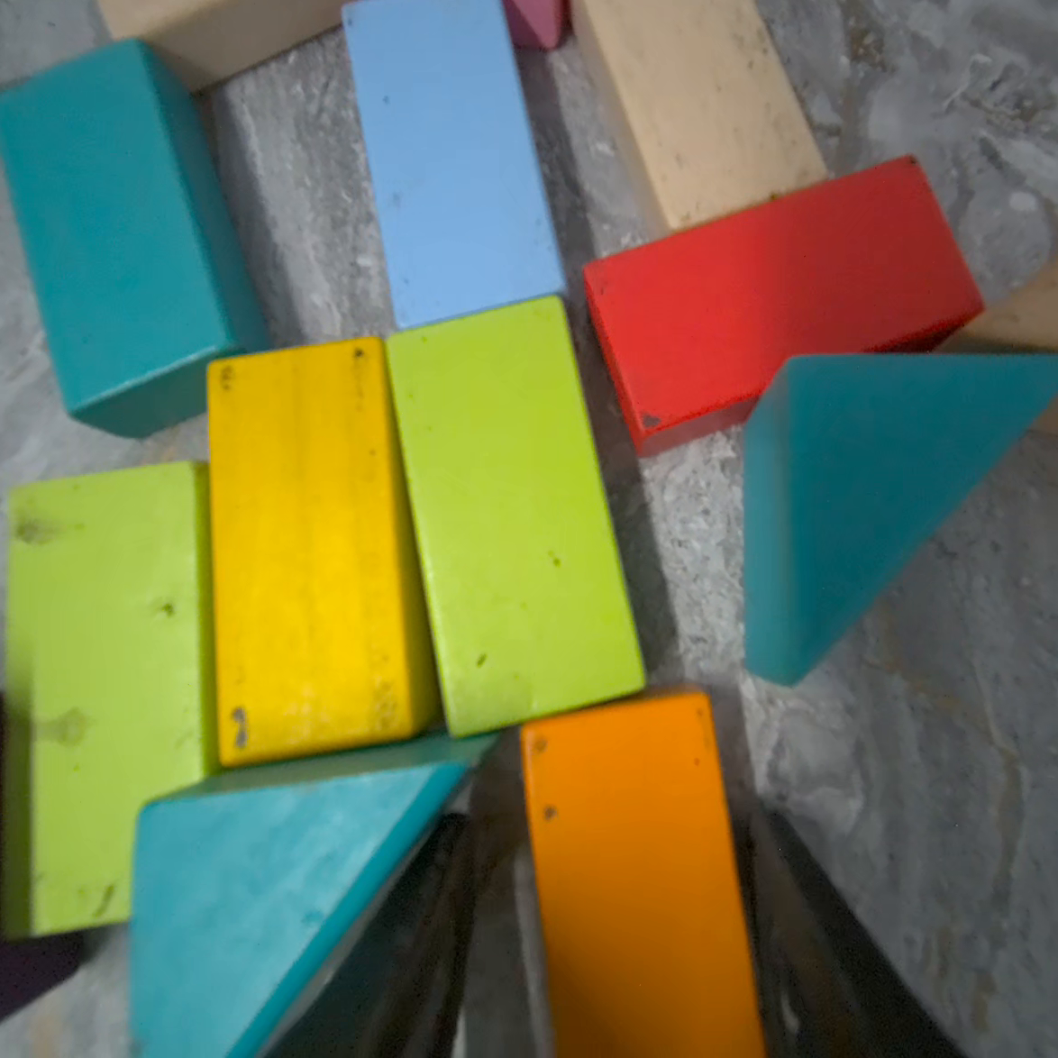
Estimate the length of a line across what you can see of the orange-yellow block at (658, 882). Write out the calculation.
Physical span ≈ 2.5 cm
Edges: (539, 899), (736, 871)
Apparent span = √((736 - 539)² + (899 - 871)²) = 199 px
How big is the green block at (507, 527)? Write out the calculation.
Physical span ≈ 5.5 cm
Edges: (461, 318), (549, 714)
Apparent span = √((549 - 461)² + (714 - 318)²) = 406 px
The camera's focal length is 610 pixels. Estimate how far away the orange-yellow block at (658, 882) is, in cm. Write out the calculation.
Depth = focal length × physical span / apparent span = 610 × 2.5 / 199 = 7.7 cm
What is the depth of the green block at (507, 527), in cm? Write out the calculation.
Depth = focal length × physical span / apparent span = 610 × 5.5 / 406 = 8.3 cm
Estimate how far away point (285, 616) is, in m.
0.08
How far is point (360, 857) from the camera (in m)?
0.07
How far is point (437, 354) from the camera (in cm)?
9.0
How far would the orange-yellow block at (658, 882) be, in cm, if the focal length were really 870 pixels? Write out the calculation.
Depth = focal length × physical span / apparent span = 870 × 2.5 / 199 = 10.9 cm
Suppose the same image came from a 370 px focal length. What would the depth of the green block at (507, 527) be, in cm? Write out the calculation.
Depth = focal length × physical span / apparent span = 370 × 5.5 / 406 = 5.0 cm
